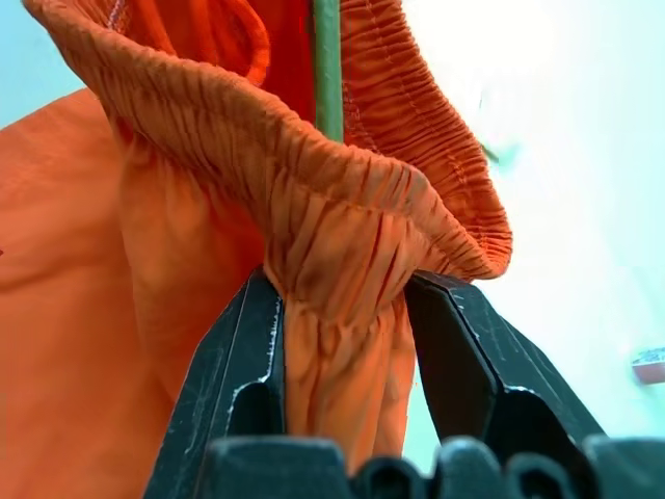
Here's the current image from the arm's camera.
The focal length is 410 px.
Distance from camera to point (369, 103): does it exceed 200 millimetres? No.
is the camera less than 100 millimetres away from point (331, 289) Yes.
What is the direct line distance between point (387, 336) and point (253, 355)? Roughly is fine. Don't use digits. Thirty millimetres.
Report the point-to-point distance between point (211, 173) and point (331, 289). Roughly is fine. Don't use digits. Thirty-four millimetres.
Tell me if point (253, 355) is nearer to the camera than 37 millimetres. No.
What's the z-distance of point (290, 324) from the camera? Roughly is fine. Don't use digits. Seventy millimetres.
